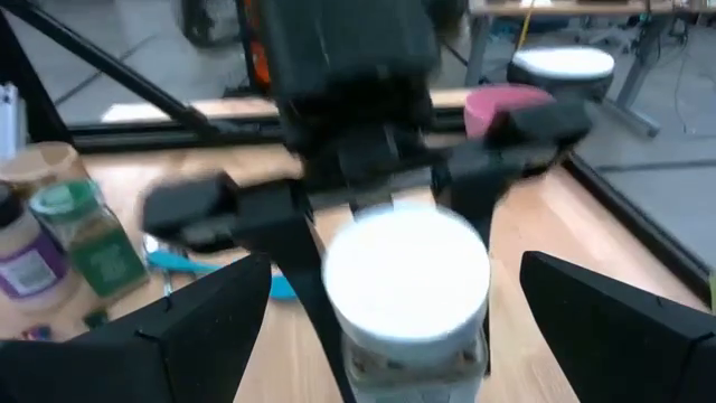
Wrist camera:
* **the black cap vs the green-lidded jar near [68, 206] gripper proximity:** green-lidded jar
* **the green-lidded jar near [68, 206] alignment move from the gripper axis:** 9.1 inches left; 1.6 inches down
